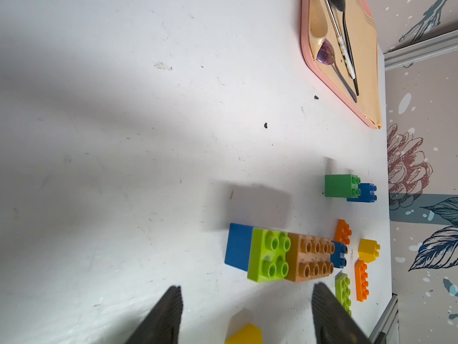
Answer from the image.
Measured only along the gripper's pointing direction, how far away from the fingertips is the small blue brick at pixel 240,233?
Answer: 79 mm.
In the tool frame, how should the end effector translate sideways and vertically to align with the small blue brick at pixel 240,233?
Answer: Left by 4 mm, then down by 40 mm.
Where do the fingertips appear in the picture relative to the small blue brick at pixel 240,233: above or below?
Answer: Below.
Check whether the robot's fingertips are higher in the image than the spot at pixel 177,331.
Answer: Yes.
